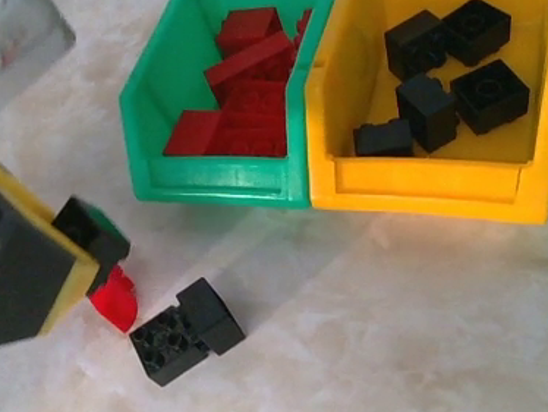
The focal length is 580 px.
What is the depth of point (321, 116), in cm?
30.2
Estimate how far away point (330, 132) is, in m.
0.314
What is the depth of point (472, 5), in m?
0.363
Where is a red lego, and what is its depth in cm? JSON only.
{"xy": [245, 27], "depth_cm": 41.9}
